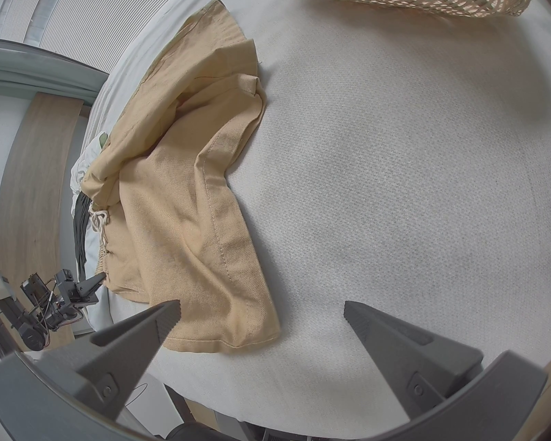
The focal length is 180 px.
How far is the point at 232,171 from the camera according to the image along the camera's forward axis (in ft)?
0.446

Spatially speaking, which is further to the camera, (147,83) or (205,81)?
(147,83)

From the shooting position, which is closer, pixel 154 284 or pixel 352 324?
pixel 352 324

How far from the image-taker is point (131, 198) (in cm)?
13.2

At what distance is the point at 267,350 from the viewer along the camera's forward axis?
4.72 inches

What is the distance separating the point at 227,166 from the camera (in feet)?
0.441

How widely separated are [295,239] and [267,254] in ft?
0.076

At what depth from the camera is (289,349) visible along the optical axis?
113 millimetres

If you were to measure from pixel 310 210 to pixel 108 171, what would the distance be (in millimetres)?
233

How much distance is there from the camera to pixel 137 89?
0.718 feet

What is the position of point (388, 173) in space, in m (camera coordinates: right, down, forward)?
(0.062, -0.025, 0.086)

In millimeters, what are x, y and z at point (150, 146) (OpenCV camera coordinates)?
(-124, -74, 143)

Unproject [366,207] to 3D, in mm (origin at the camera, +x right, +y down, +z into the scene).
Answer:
(51, -7, 93)

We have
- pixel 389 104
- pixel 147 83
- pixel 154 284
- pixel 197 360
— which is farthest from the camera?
pixel 147 83

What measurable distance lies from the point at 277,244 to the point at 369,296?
0.066 meters

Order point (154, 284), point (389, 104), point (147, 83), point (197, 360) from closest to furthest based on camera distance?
point (389, 104)
point (154, 284)
point (197, 360)
point (147, 83)

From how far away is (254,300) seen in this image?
3.83 inches

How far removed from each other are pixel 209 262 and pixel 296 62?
157 mm

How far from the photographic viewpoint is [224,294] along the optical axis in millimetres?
107

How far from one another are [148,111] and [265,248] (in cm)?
15.3

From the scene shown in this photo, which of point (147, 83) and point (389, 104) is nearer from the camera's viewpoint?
point (389, 104)

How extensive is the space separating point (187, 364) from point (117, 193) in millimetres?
259

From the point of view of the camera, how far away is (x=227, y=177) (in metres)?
0.138
